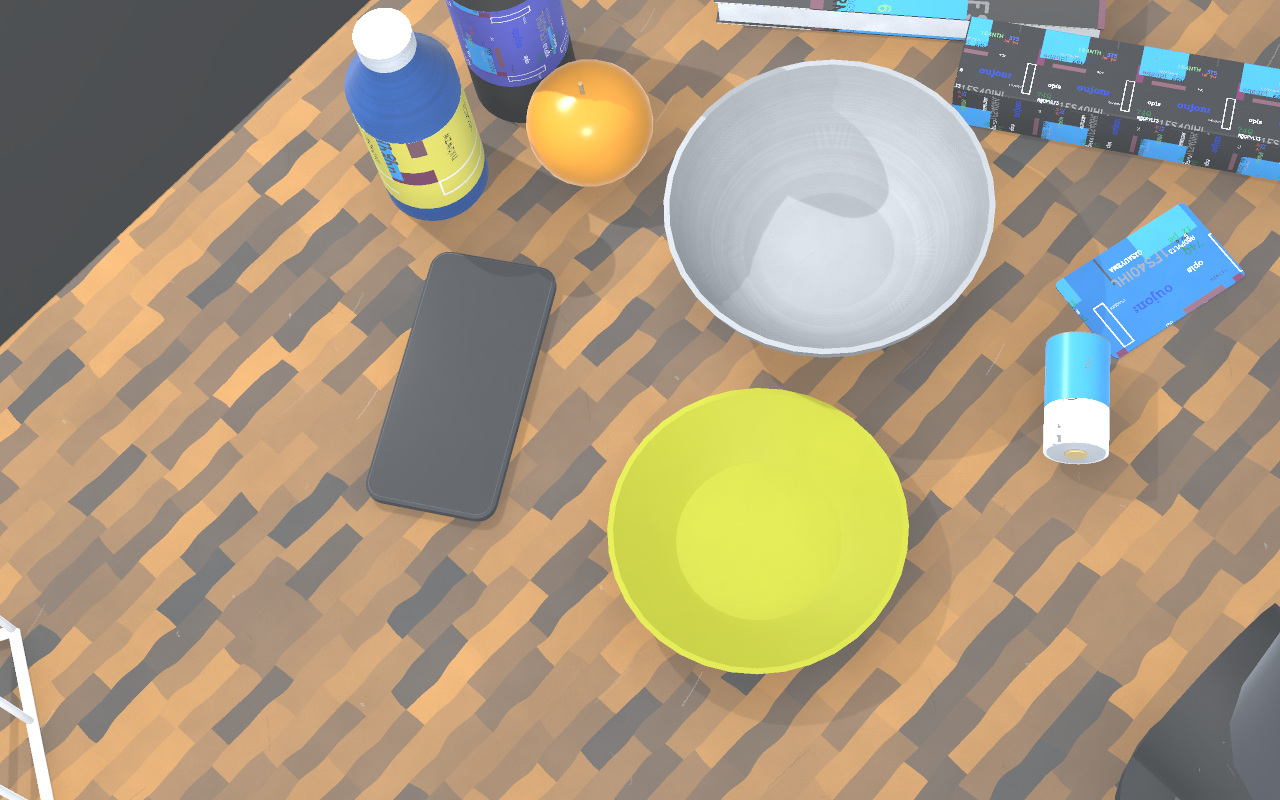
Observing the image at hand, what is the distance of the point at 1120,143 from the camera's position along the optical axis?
44.65 inches

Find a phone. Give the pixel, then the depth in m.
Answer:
(462,386), 1.120 m

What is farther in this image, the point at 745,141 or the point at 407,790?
the point at 745,141

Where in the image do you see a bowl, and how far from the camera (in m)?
[829,207], 1.144 m

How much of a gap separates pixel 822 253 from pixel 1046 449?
0.545 feet

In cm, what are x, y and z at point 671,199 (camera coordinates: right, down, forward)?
(1.7, -10.5, 109.5)

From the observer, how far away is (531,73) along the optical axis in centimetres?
114.2

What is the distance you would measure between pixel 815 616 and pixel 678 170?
24.5cm

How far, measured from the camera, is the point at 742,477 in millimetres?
1089

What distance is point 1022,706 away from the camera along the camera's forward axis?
1.03 meters

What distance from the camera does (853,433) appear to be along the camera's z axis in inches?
42.22

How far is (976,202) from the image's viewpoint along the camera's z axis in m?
1.09

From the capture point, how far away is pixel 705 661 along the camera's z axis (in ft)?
3.39

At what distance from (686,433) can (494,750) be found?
7.47 inches

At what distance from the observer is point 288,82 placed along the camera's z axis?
121.3 cm

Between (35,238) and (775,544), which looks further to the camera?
(35,238)

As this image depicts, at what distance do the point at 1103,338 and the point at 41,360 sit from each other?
57.7cm

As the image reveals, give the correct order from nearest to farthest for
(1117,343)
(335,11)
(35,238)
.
(1117,343) → (35,238) → (335,11)

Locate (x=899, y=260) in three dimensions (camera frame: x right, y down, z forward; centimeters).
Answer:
(14.0, -7.5, 112.7)
